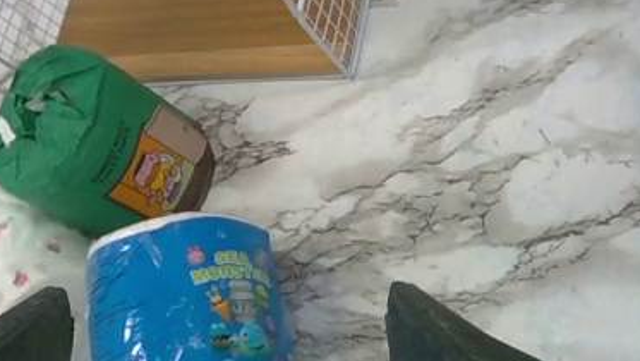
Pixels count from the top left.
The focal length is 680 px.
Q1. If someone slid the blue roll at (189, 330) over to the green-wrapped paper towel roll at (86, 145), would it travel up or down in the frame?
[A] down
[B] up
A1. B

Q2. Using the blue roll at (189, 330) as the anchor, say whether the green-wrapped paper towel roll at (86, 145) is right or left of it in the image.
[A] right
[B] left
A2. B

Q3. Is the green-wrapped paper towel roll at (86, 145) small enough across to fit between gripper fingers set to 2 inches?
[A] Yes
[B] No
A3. B

